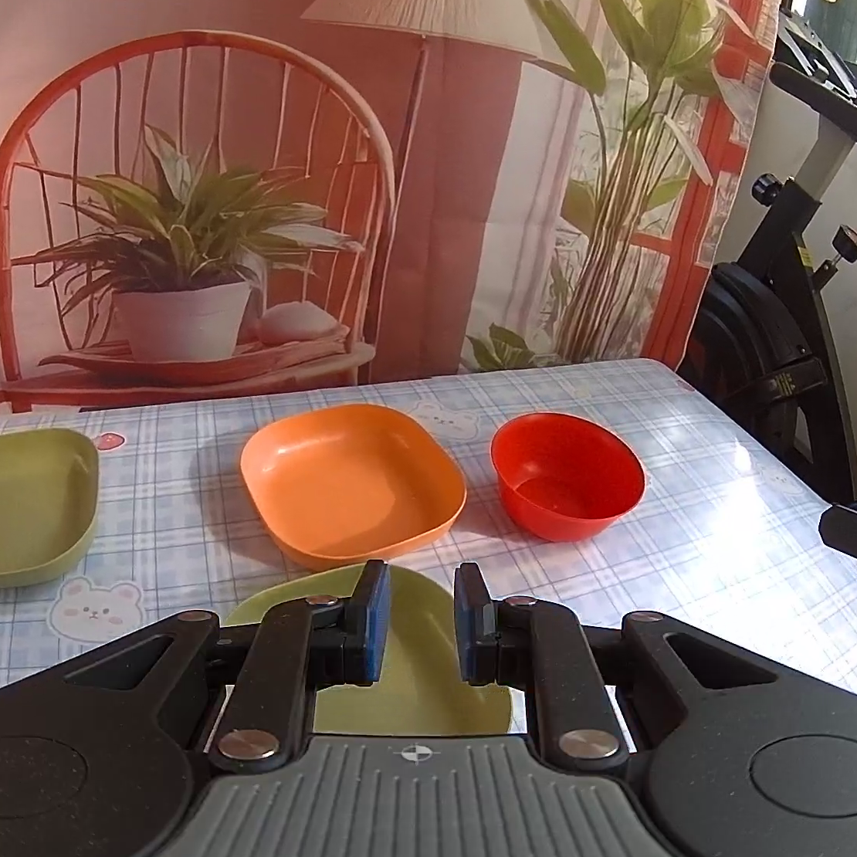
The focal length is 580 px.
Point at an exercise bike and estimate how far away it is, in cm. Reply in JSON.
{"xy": [784, 317], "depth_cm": 76.0}
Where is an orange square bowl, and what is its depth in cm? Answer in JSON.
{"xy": [352, 483], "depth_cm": 44.2}
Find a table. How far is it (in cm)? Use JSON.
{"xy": [699, 533], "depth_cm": 44.6}
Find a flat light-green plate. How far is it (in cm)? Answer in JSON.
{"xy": [421, 676], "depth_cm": 32.1}
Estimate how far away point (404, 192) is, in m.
0.562
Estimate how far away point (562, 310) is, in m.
0.738
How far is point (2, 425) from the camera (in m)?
0.444
